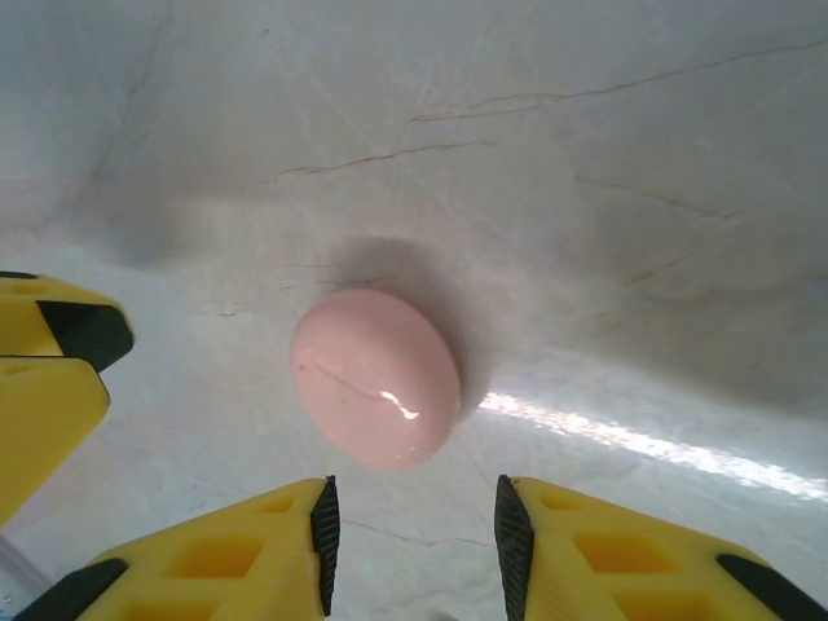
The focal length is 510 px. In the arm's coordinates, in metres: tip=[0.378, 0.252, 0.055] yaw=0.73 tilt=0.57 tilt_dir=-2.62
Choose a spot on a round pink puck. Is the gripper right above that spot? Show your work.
Round pink puck: at (375, 371)
Spot straight below the gripper: (506, 401)
Offset right in the image ≈ -0.025 m
Offset up in the image ≈ 0.011 m
Image right, in the arm's axes = (cos(yaw), sin(yaw)) = (cos(0.73), sin(0.73)) = (0.745, 0.667)
Image up, in the arm's axes = (-sin(yaw), cos(yaw)) = (-0.667, 0.745)
Move = offset right × image right + offset up × image up = -0.025 × (0.745, 0.667) + 0.011 × (-0.667, 0.745) = (-0.026, -0.008) m
Target = tip + move = (0.378, 0.252) + (-0.026, -0.008) = (0.352, 0.244) m
Length of the move = √((-0.026)² + (-0.008)²) = 0.027 m
Lined up (within 0.02 m)? 0.027 ≥ 0.02, so no
